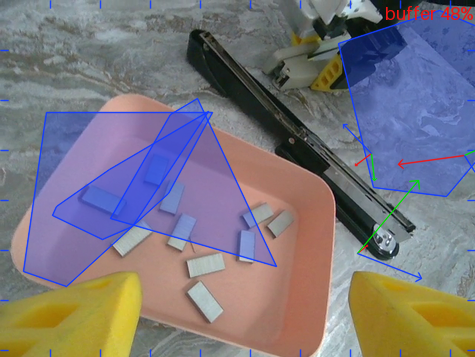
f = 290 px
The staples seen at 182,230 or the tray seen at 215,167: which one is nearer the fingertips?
the staples

